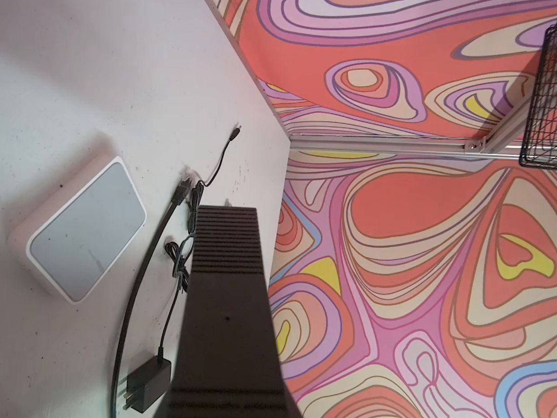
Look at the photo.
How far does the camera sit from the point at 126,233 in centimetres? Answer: Its depth is about 25.4 centimeters.
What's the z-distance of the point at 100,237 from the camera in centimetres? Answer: Approximately 22.5 centimeters.
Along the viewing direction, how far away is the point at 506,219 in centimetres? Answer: The depth is 76.8 centimeters.
